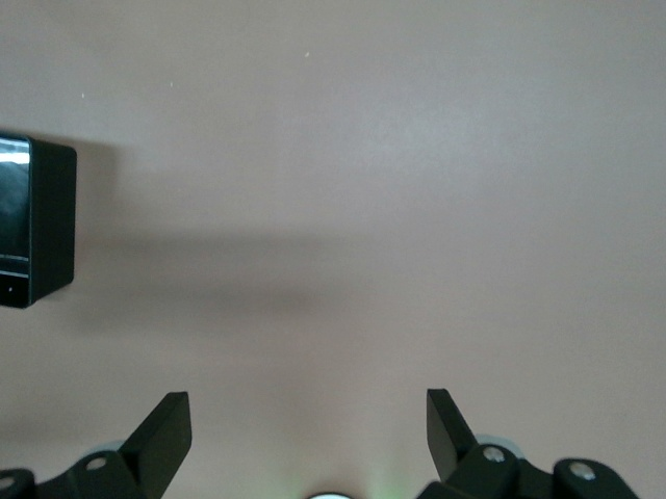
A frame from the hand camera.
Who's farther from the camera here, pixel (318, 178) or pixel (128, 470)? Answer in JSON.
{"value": "pixel (318, 178)"}

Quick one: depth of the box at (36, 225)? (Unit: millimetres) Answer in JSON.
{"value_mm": 548}

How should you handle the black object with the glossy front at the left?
Gently, avoiding the glossy face

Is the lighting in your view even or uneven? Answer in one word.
Uneven

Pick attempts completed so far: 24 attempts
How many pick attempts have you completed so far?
24 attempts

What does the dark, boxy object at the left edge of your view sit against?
A plain greyish surface

